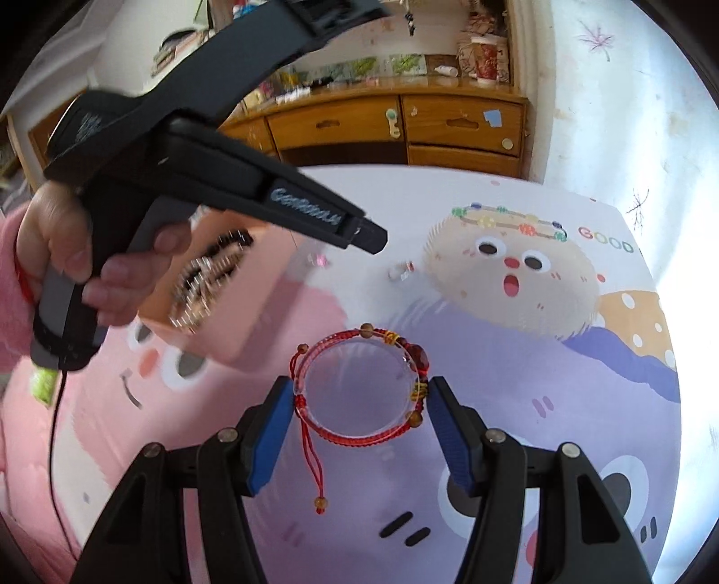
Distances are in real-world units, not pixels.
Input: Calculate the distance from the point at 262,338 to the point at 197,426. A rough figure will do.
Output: 9 centimetres
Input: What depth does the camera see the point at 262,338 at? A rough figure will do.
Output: 21 centimetres
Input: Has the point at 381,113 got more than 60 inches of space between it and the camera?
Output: No
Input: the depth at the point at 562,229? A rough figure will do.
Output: 23 centimetres
